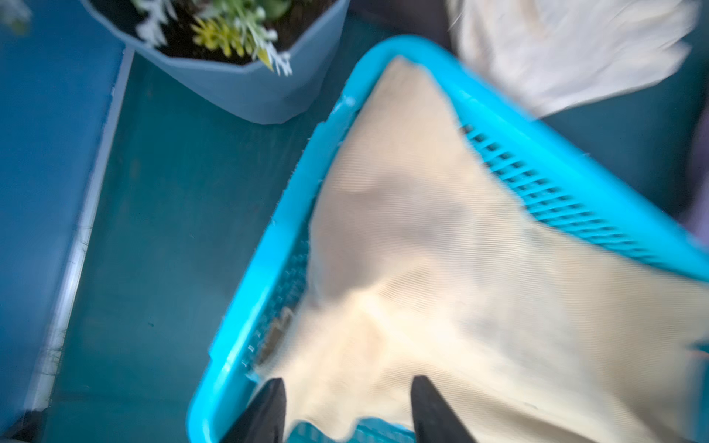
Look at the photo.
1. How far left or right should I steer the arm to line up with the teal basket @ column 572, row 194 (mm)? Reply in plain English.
The lateral offset of the teal basket from the gripper fingertips is 151 mm to the right.
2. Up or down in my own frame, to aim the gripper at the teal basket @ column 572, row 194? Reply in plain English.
For pointing at the teal basket @ column 572, row 194, the required vertical shift in the tool frame is up.
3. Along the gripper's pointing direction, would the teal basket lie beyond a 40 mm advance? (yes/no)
Yes.
